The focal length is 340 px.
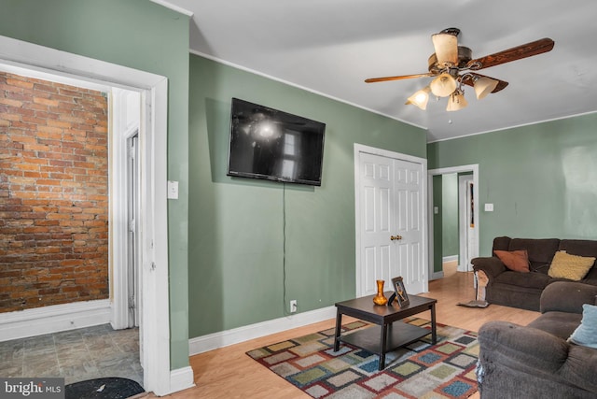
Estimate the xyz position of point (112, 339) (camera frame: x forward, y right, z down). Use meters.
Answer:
(3.25, -1.77, 1.33)

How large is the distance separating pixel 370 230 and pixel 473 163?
8.60 ft

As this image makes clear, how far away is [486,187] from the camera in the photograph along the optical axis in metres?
5.64

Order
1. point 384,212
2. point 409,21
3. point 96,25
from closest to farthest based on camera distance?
point 96,25
point 409,21
point 384,212

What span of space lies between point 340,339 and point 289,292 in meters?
0.81

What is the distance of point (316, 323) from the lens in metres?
3.74

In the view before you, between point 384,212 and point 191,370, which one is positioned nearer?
point 191,370

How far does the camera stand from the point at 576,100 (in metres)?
4.16

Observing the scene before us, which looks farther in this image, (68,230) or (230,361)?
(68,230)

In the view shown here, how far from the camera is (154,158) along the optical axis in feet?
7.48

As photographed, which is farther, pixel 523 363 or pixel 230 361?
pixel 230 361

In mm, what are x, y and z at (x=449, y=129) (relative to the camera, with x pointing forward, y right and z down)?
(5555, 2455, -1140)

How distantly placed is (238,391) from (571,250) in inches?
175

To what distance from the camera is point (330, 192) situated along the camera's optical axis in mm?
4051

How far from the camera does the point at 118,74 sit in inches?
84.0

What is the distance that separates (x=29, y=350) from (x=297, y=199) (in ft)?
9.09

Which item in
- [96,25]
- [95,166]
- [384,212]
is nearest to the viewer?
[96,25]

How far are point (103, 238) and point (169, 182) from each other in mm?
2030

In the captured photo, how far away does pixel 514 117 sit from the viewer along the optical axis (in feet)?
15.9

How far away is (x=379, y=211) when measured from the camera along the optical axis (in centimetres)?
463

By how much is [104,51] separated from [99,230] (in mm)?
2341

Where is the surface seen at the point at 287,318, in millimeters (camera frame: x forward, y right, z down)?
(3547, -112, 1233)

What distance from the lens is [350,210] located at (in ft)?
14.0
